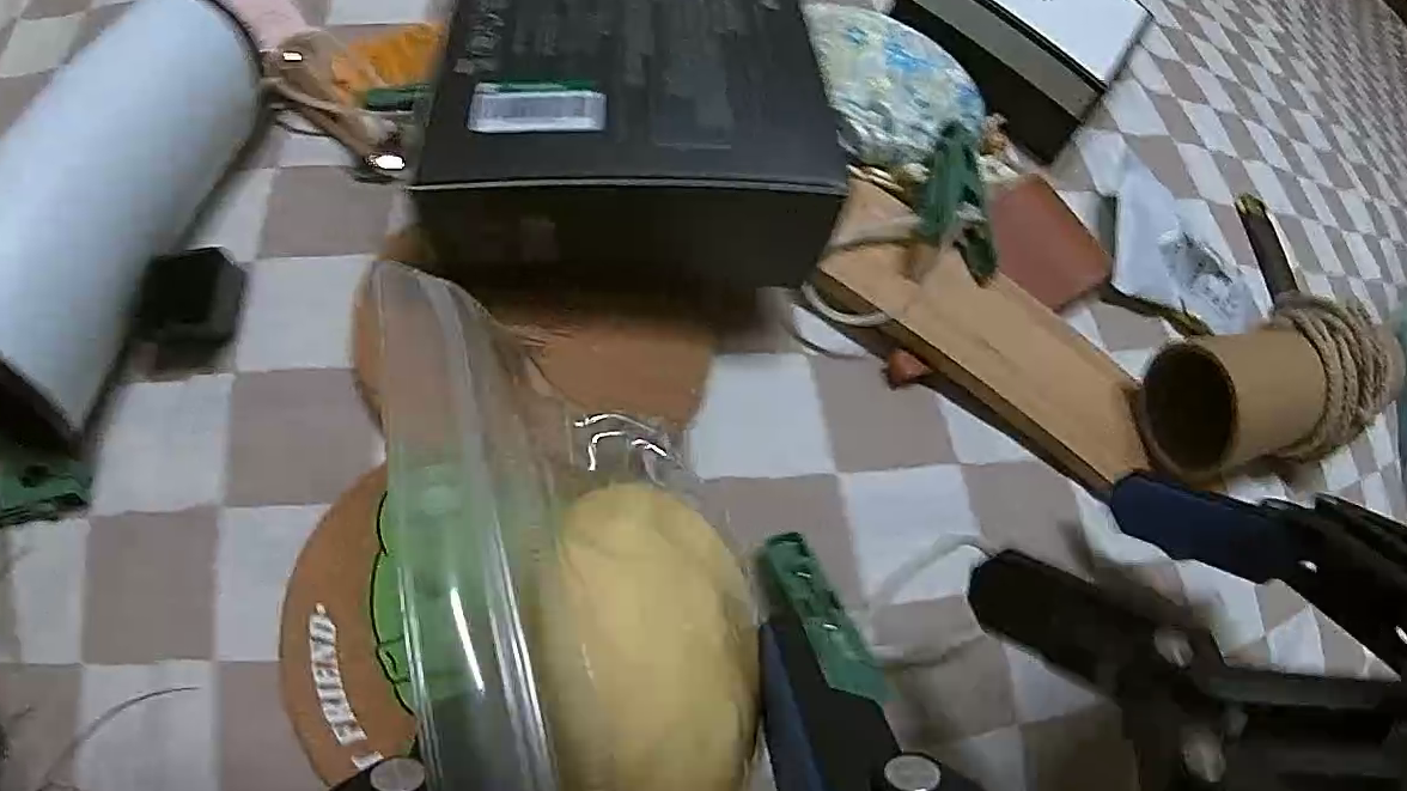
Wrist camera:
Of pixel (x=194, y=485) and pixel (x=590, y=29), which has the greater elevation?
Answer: pixel (x=590, y=29)
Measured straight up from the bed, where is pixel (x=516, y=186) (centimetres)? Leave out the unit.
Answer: 4.9
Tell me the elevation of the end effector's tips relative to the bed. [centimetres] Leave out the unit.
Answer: 3.4
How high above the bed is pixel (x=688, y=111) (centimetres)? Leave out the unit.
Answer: 5.8
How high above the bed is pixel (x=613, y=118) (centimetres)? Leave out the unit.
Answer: 5.5
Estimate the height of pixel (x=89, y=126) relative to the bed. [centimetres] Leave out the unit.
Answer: 5.6
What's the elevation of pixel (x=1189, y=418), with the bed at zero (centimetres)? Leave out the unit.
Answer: 3.6
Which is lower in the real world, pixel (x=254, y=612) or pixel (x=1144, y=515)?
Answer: pixel (x=254, y=612)
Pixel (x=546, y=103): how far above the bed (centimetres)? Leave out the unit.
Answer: 5.4
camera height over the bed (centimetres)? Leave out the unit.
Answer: 16.5
